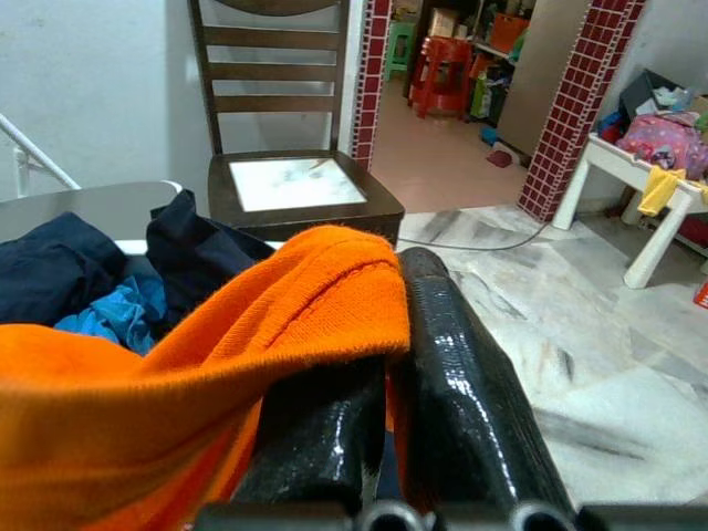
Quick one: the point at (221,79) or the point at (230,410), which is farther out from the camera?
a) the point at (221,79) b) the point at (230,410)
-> a
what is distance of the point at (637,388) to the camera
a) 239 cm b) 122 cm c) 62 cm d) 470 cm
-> b
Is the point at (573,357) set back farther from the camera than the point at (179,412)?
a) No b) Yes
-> b
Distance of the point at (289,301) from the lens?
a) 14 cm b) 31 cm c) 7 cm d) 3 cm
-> c
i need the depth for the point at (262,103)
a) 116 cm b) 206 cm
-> a
